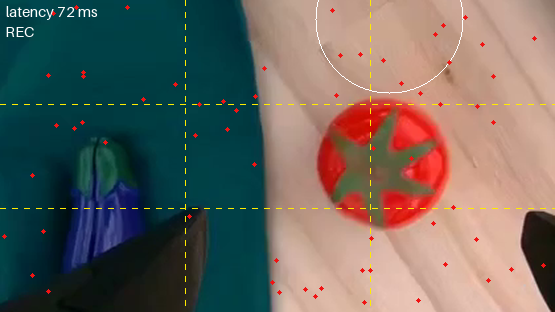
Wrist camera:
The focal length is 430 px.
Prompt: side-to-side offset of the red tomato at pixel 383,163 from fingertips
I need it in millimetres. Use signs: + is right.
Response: 13

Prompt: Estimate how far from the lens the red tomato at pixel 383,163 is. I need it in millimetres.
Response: 165

